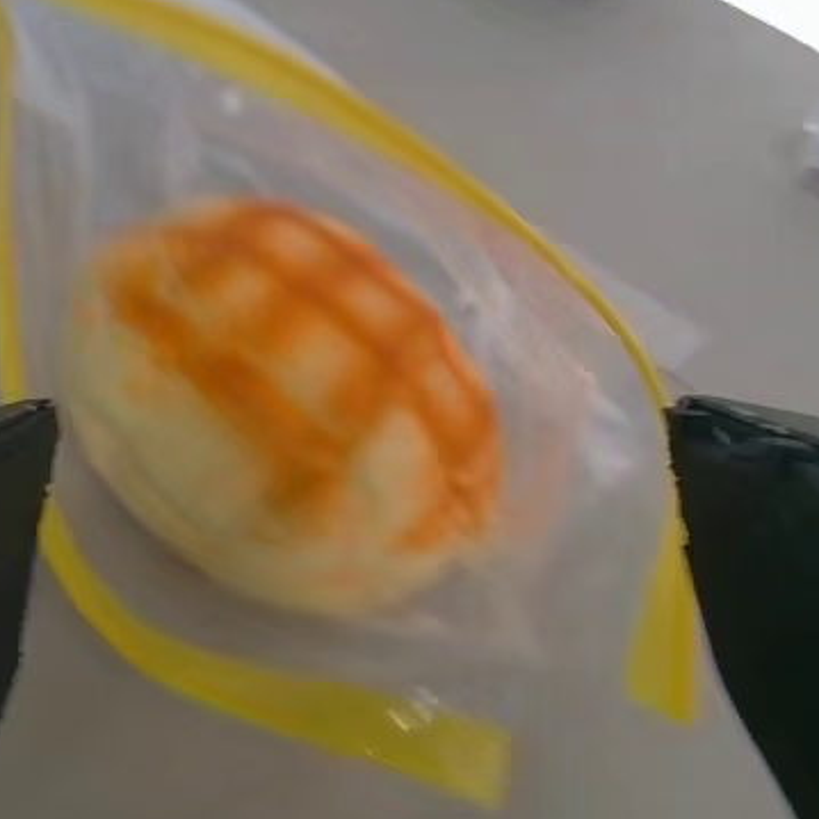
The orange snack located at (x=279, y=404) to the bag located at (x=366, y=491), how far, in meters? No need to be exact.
approx. 0.02 m
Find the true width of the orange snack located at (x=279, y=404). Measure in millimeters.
approx. 64 mm
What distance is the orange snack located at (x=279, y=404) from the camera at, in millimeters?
approx. 144 mm
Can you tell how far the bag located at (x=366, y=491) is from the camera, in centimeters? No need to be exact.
approx. 14 cm
